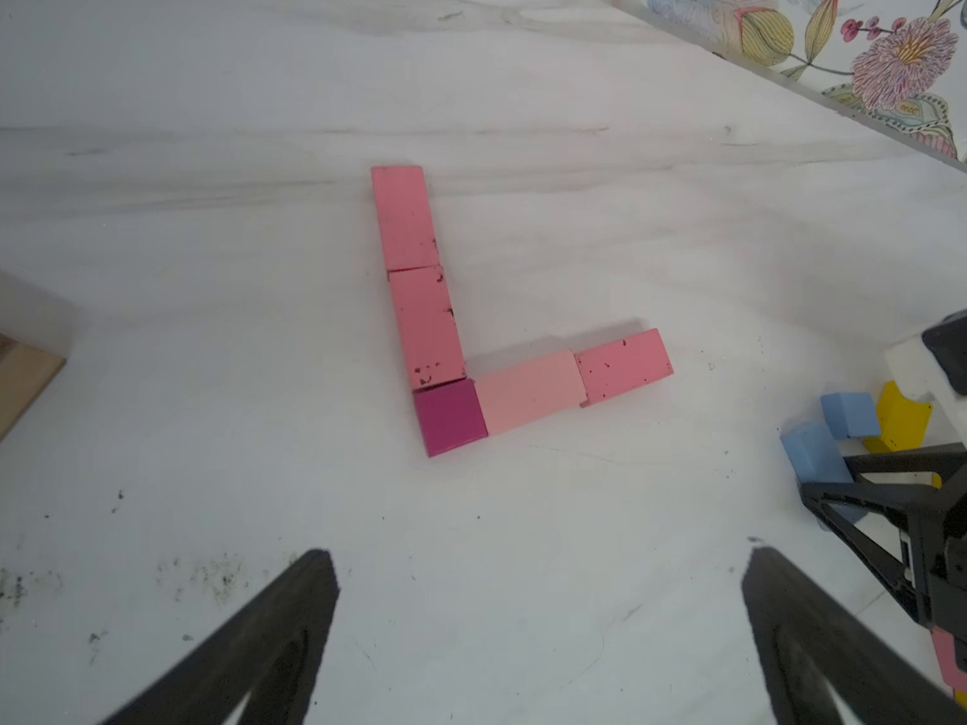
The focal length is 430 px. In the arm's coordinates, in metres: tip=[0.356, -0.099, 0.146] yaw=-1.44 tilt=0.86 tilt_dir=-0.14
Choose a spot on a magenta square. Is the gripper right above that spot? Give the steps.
Magenta square: pixel (448, 406)
Where the gripper would land: (464, 534)
Offset right in the picture ≈ -0.014 m
Offset up in the picture ≈ 0.056 m
Picture right, in the arm's axes = (cos(yaw), sin(yaw)) = (cos(-1.44), sin(-1.44)) = (0.130, -0.991)
Picture up, in the arm's axes = (-sin(yaw), cos(yaw)) = (0.991, 0.130)
Move = offset right × picture right + offset up × picture up = -0.014 × (0.130, -0.991) + 0.056 × (0.991, 0.130) = (0.054, 0.021) m
Goal = tip + move = (0.356, -0.099) + (0.054, 0.021) = (0.410, -0.078) m
Distance to move = √(0.054² + 0.021²) = 0.058 m
Lined up (within 0.02 m)? 0.058 ≥ 0.02, so no
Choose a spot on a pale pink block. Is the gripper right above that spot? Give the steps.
Pale pink block: pixel (537, 387)
Where the gripper would land: (464, 534)
Offset right in the picture ≈ 0.033 m
Offset up in the picture ≈ 0.069 m
Picture right, in the arm's axes = (cos(yaw), sin(yaw)) = (cos(-1.44), sin(-1.44)) = (0.130, -0.991)
Picture up, in the arm's axes = (-sin(yaw), cos(yaw)) = (0.991, 0.130)
Move = offset right × picture right + offset up × picture up = 0.033 × (0.130, -0.991) + 0.069 × (0.991, 0.130) = (0.073, -0.024) m
Goal = tip + move = (0.356, -0.099) + (0.073, -0.024) = (0.429, -0.123) m
Distance to move = √(0.073² + (-0.024)²) = 0.077 m
Lined up (within 0.02 m)? 0.077 ≥ 0.02, so no
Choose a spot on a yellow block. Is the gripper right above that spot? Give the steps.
Yellow block: pixel (904, 417)
Where the gripper would land: (464, 534)
Offset right in the picture ≈ 0.306 m
Offset up in the picture ≈ 0.066 m
Picture right, in the arm's axes = (cos(yaw), sin(yaw)) = (cos(-1.44), sin(-1.44)) = (0.130, -0.991)
Picture up, in the arm's axes = (-sin(yaw), cos(yaw)) = (0.991, 0.130)
Move = offset right × picture right + offset up × picture up = 0.306 × (0.130, -0.991) + 0.066 × (0.991, 0.130) = (0.105, -0.295) m
Goal = tip + move = (0.356, -0.099) + (0.105, -0.295) = (0.461, -0.394) m
Distance to move = √(0.105² + (-0.295)²) = 0.313 m
Lined up (within 0.02 m)? 0.313 ≥ 0.02, so no
